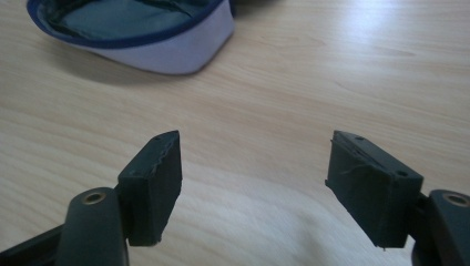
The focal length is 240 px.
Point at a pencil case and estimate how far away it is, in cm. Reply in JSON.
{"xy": [163, 36], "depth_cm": 18.2}
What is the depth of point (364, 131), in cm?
16.4
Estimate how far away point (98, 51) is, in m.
0.211
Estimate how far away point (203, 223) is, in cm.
13.9
